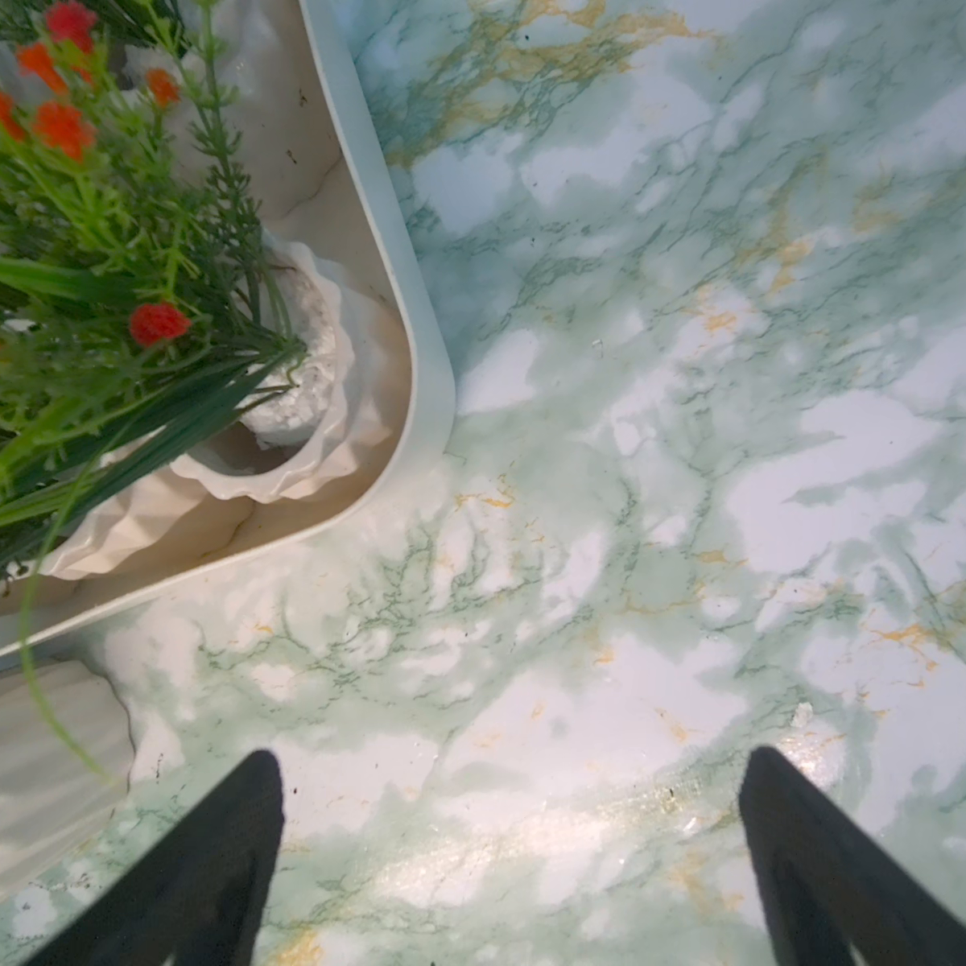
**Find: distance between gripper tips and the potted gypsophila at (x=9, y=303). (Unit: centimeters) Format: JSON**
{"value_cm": 13.7}

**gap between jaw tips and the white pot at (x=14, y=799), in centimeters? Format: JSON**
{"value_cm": 24.3}

